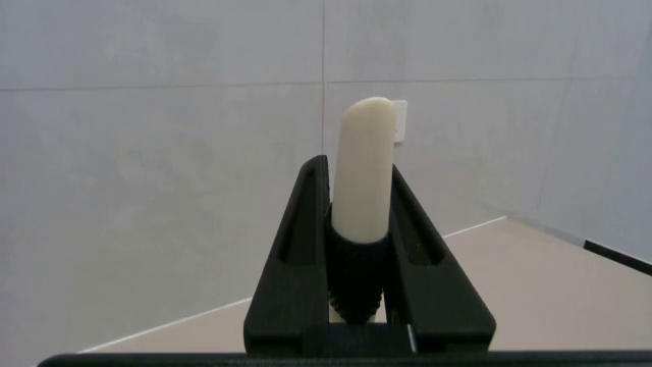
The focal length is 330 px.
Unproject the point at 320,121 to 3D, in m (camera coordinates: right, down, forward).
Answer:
(-0.005, -0.117, 0.578)

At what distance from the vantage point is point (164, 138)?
1.515ft

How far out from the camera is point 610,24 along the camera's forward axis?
2.863 feet

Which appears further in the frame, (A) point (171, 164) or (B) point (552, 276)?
(B) point (552, 276)

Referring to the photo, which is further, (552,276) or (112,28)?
(552,276)

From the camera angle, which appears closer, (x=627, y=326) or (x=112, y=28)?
(x=112, y=28)

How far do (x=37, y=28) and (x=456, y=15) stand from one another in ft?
2.182

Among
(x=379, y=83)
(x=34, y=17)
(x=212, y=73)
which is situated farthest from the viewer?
(x=379, y=83)

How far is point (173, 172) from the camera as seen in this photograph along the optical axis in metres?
0.482

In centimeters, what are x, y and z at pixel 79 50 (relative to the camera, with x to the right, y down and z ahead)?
(-28.8, -16.4, 38.9)

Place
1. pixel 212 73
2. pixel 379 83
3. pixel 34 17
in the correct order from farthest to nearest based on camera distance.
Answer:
pixel 379 83 → pixel 212 73 → pixel 34 17

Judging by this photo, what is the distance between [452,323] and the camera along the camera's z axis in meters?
0.063

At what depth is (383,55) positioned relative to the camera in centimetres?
60.1

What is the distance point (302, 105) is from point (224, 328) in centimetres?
38.8

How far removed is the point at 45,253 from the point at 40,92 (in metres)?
0.206

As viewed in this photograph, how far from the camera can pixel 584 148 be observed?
1.011 metres

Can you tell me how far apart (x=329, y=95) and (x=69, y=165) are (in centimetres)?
38.9

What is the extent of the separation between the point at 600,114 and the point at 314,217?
1258 millimetres

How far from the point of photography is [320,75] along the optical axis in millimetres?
552

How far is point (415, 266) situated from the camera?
75mm

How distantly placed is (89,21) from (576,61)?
3.488ft

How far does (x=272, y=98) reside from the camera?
1.712ft

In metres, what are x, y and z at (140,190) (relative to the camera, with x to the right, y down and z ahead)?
(-0.258, 0.002, 0.466)
